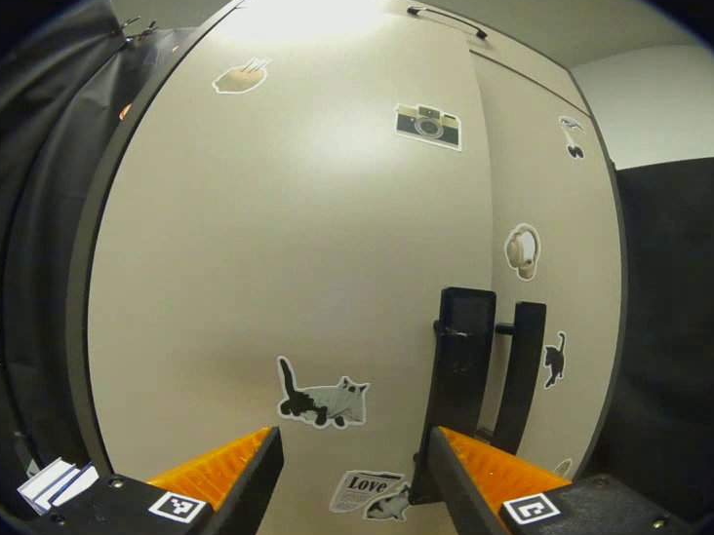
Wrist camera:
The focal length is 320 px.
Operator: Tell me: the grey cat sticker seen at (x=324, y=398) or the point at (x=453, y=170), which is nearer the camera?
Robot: That's the grey cat sticker seen at (x=324, y=398).
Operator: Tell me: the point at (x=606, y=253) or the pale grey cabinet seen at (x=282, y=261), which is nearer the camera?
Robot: That's the pale grey cabinet seen at (x=282, y=261).
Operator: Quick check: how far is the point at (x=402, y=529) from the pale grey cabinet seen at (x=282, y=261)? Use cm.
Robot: Estimated: 22.8 cm.
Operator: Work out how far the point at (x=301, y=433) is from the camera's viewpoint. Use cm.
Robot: Its depth is about 14.6 cm.
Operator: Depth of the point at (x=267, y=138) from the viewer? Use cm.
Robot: The camera is 16.7 cm from the point at (x=267, y=138).
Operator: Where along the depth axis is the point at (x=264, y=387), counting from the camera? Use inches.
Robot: Roughly 5.8 in from the viewpoint.
